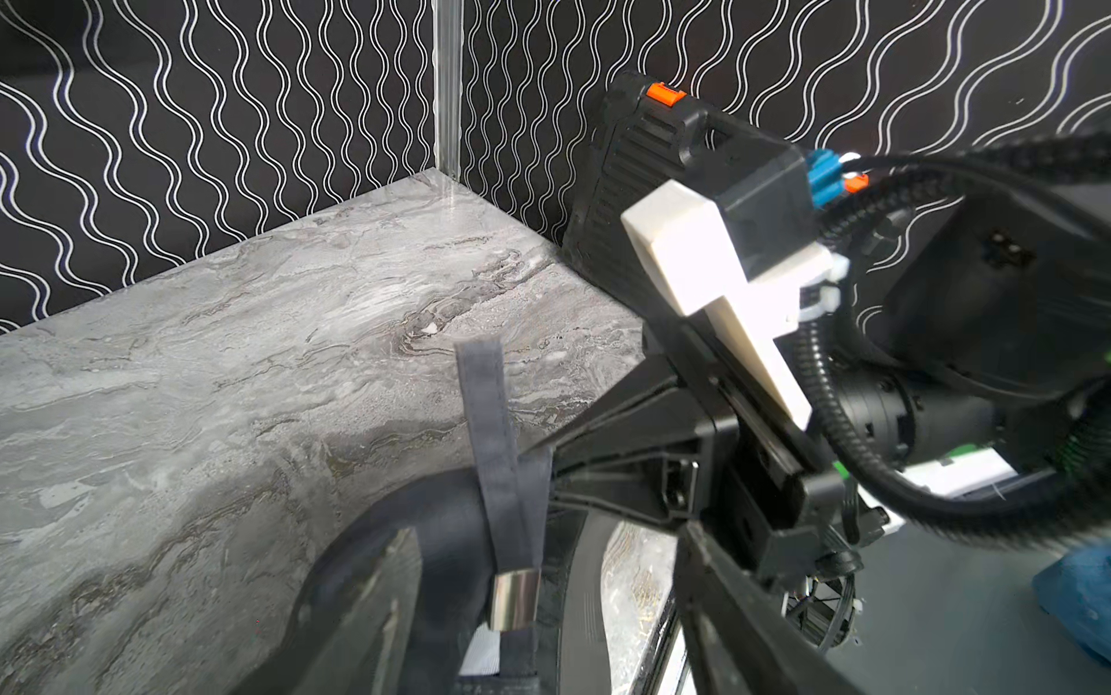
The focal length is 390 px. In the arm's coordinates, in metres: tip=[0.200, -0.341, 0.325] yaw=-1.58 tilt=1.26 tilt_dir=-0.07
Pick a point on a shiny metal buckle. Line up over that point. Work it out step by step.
Shiny metal buckle: pixel (514, 603)
Spot straight below the gripper: (508, 615)
Error right in the image: about 0.002 m
Error up in the image: about 0.004 m
Image right, in the arm's axes = (cos(yaw), sin(yaw)) = (cos(-1.58), sin(-1.58)) = (-0.009, -1.000)
Image up, in the arm's axes = (-sin(yaw), cos(yaw)) = (1.000, -0.009)
Move = error right * image right + error up * image up = 0.002 * (-0.009, -1.000) + 0.004 * (1.000, -0.009) = (0.004, -0.002) m
Goal = tip + move = (0.200, -0.341) + (0.004, -0.002) = (0.204, -0.343) m
Length of the move = sqrt(0.004^2 + (-0.002)^2) = 0.004 m
Already lined up (within 0.02 m)? 0.004 < 0.02, so yes
